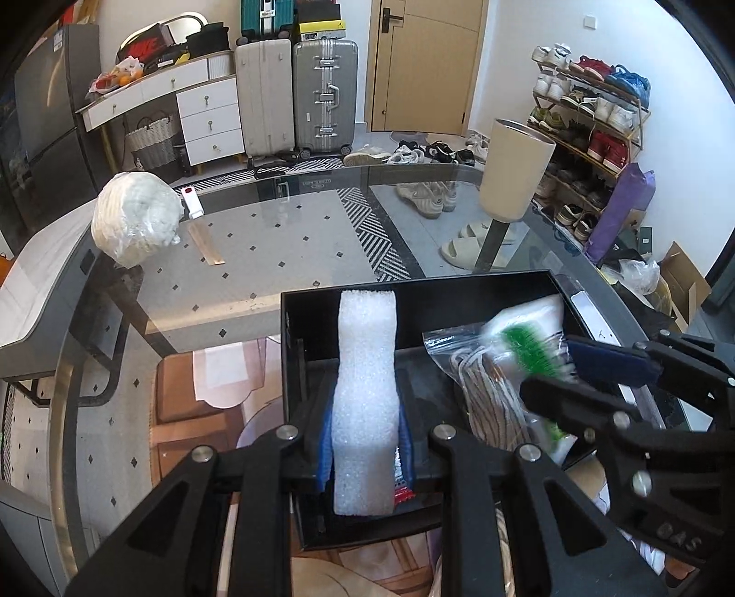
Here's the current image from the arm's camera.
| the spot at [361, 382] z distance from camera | 10.0cm. |
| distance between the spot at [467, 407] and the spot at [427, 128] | 242.8cm. |
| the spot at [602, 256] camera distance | 96.9cm. |
